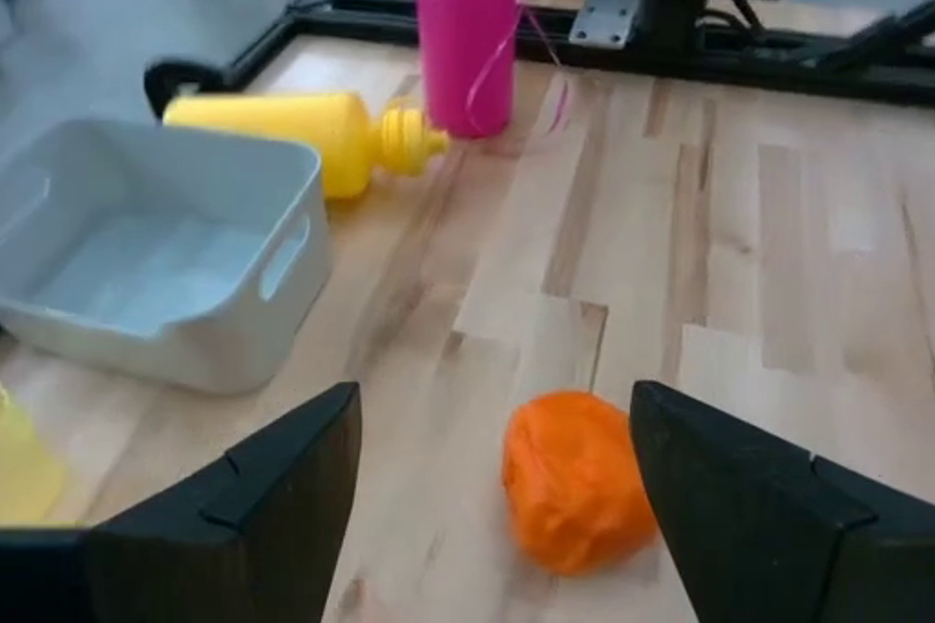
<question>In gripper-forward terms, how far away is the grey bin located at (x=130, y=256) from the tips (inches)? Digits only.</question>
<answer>11.4</answer>
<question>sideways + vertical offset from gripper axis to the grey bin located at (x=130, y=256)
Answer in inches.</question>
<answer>left 8.9, then down 2.1</answer>
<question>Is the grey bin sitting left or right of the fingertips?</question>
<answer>left</answer>
